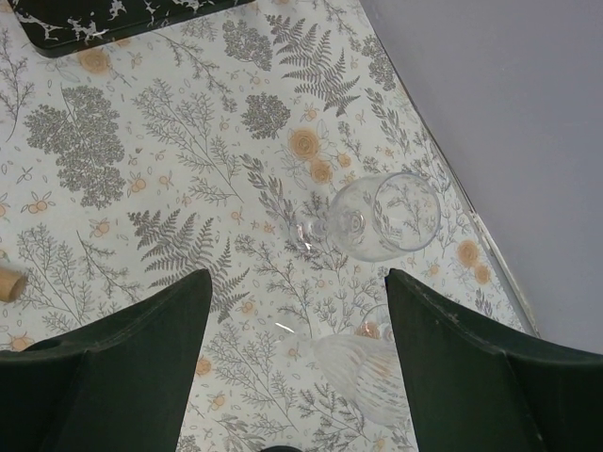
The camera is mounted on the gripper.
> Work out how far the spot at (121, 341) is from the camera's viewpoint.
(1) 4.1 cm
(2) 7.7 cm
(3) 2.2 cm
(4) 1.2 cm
(2)
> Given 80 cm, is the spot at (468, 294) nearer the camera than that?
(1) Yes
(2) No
(1)
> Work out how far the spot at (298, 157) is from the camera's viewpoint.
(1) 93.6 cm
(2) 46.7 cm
(2)
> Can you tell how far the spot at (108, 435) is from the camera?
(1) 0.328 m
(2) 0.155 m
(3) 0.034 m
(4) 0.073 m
(4)
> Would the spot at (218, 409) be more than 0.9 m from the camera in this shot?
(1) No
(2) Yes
(1)
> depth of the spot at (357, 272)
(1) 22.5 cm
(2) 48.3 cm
(2)
